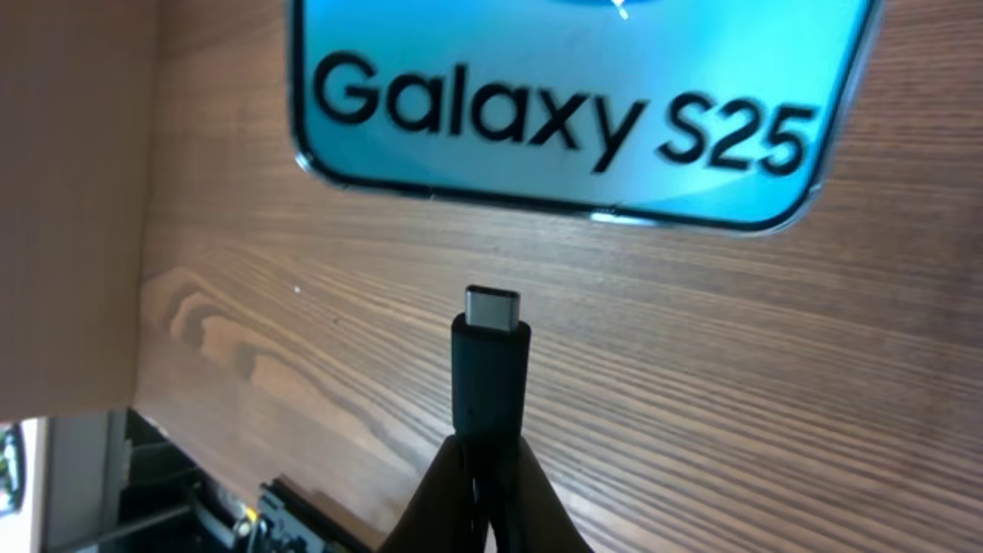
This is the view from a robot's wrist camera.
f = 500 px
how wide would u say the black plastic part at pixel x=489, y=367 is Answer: Roughly 1.2 centimeters
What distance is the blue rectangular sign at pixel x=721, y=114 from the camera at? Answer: Roughly 5.8 centimeters
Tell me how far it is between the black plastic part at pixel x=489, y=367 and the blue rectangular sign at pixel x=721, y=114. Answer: Roughly 5.0 centimeters
